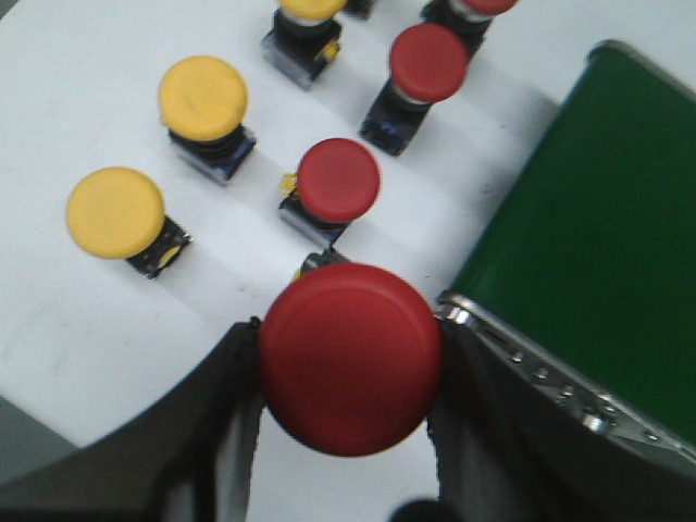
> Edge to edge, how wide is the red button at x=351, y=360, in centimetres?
3.8 centimetres.
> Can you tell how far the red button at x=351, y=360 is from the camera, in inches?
4.4 inches.
